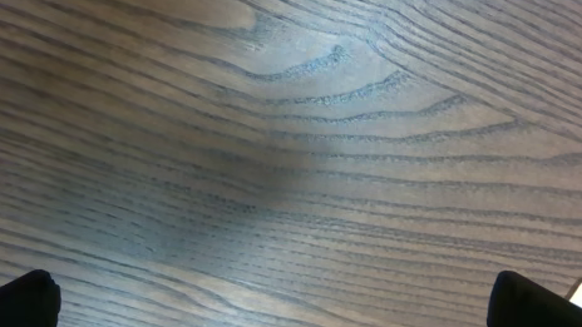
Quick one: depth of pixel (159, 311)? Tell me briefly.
From where the picture was taken, pixel (159, 311) is about 19.9 centimeters away.
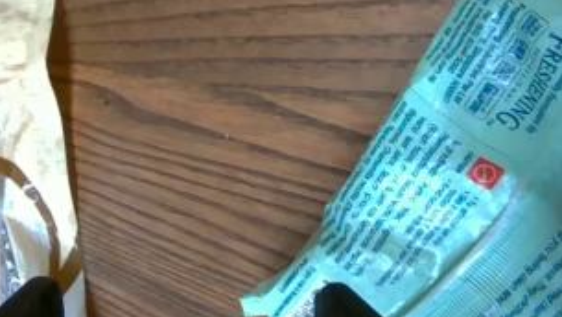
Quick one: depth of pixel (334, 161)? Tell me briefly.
From where the picture was taken, pixel (334, 161) is about 15.9 centimeters away.
